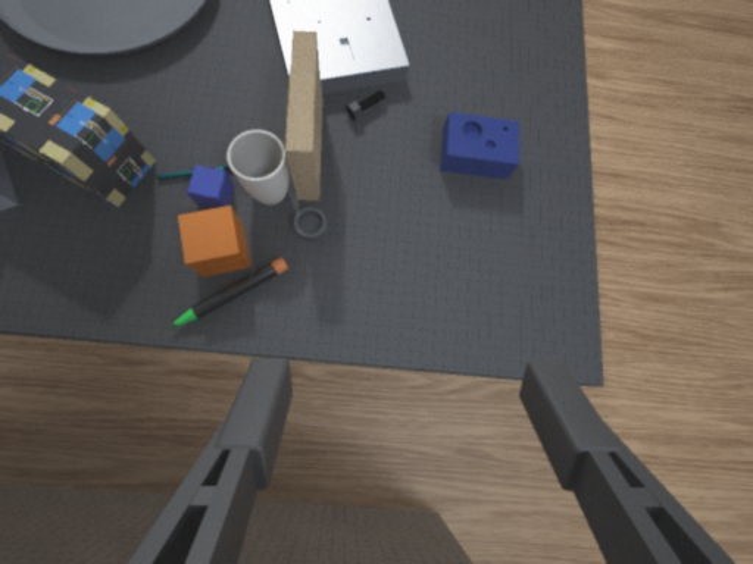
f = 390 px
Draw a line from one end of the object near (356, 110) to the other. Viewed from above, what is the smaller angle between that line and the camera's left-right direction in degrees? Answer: 38
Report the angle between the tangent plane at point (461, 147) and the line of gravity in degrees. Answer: 89
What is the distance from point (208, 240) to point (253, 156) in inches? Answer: 4
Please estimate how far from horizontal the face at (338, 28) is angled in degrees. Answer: 0
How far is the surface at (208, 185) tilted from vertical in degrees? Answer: 90
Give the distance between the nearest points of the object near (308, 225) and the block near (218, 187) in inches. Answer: 3
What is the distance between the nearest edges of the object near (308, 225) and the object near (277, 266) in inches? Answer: 1
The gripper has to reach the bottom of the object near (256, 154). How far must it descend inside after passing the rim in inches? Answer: 2
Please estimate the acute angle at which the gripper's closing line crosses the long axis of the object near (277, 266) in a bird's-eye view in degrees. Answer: 33
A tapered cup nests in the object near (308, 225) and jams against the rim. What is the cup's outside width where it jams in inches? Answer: 1
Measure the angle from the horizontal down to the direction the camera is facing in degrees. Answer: 76
